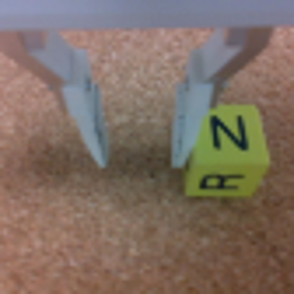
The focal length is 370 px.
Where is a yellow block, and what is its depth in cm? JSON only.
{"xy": [229, 155], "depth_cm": 16.4}
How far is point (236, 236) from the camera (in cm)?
18.2
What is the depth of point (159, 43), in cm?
25.8
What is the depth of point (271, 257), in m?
0.176
